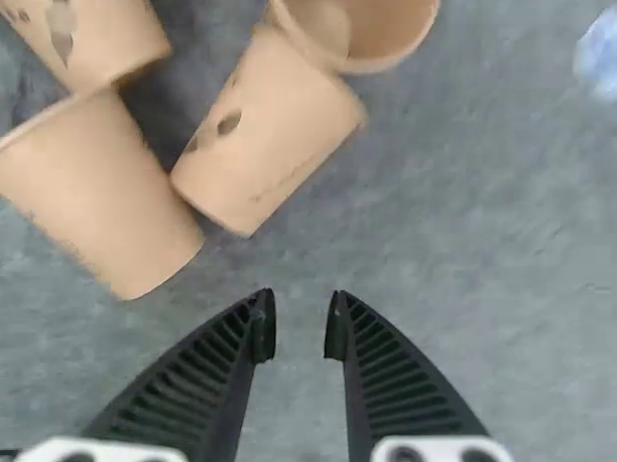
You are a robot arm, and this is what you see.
Which is farther away in this picture, point (390, 358) or the paper cups near (265, 143)?
paper cups near (265, 143)
If you measured from the camera, would point (192, 400) or point (44, 212) be closer?
point (192, 400)
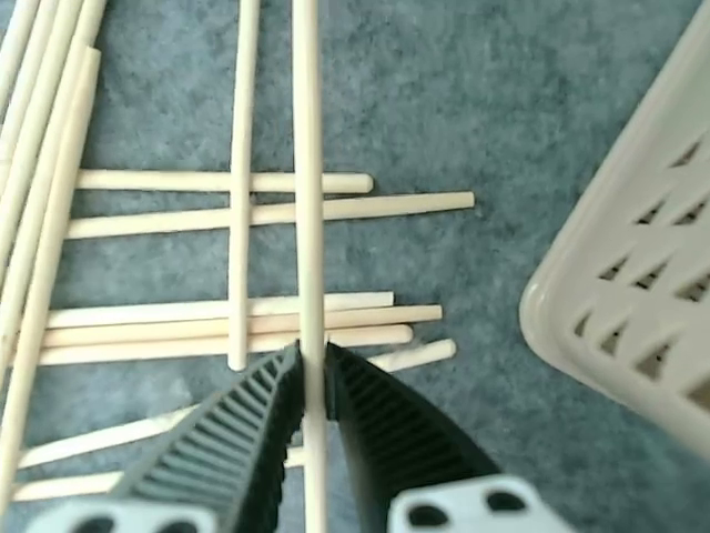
Which is farther away in this picture, point (596, 22) or the basket near (622, 289)?
point (596, 22)
If you measured from the camera, would point (676, 321) or point (369, 290) be closer?
point (676, 321)
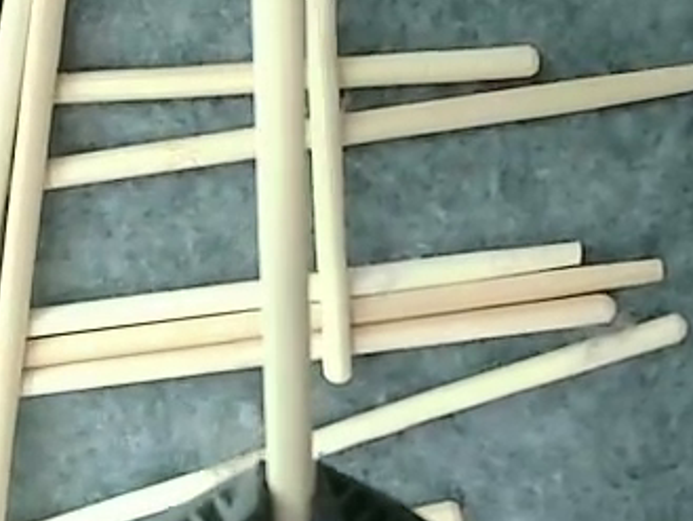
Which is farther away in this picture, point (498, 68) or the single chopstick near (281, 254)?
point (498, 68)
If you measured from the camera, would point (295, 224) or point (340, 106) be closer?
point (295, 224)
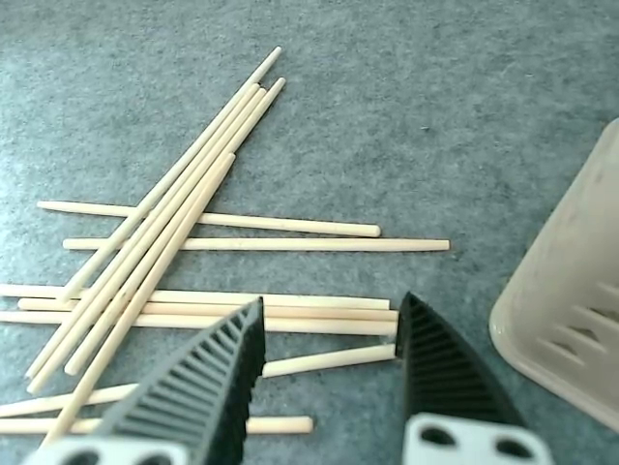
Which is farther away in this picture, point (574, 309) or point (442, 176)?
point (442, 176)
If you measured from the camera, would the wooden chopsticks near (291, 245) or point (242, 97) be closer?
wooden chopsticks near (291, 245)
